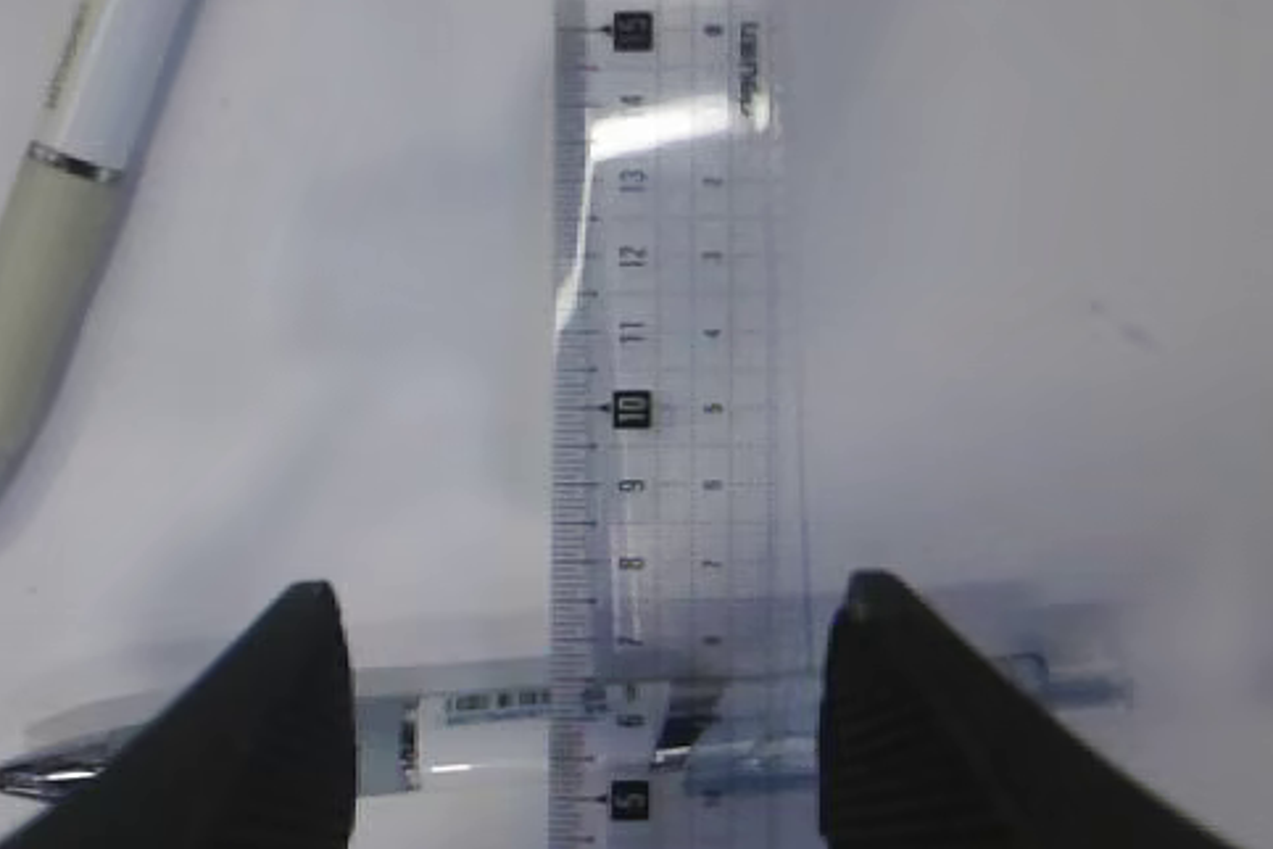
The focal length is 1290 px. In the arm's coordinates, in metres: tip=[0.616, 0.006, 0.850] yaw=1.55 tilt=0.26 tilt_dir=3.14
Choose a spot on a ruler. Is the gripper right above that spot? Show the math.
Ruler: pixel (681, 618)
Spot straight below the gripper: (571, 466)
Offset right in the image ≈ 0.014 m
Offset up in the image ≈ -0.020 m
Image right, in the arm's axes = (cos(yaw), sin(yaw)) = (cos(1.55), sin(1.55)) = (0.021, 1.000)
Image up, in the arm's axes = (-sin(yaw), cos(yaw)) = (-1.000, 0.021)
Move = offset right · image right + offset up · image up = 0.014 · (0.021, 1.000) + (-0.020) · (-1.000, 0.021) = (0.020, 0.014) m
Goal = tip + move = (0.616, 0.006) + (0.020, 0.014) = (0.636, 0.020) m
Length of the move = √(0.020² + 0.014²) = 0.024 m
Lined up (within 0.02 m)? 0.024 ≥ 0.02, so no
